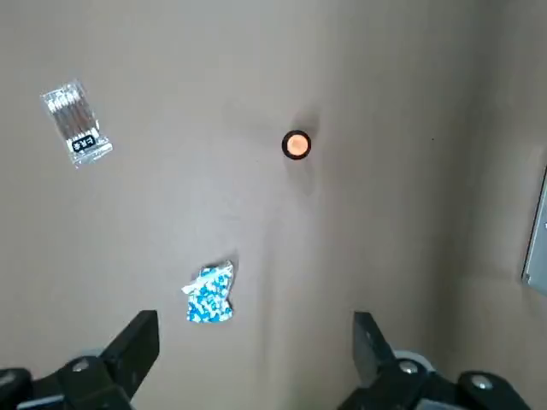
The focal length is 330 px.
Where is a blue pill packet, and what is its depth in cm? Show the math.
Pixel: (208, 295)
Endpoints: (208, 263), (208, 323)
Apparent span = 323 - 263 = 60 px
True span ≈ 11.0 cm
Depth = focal length · true span / apparent span = 330 · 11.0 / 60 = 60.5 cm
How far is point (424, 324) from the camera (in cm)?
62.1
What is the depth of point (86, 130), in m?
0.565
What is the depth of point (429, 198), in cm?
57.8
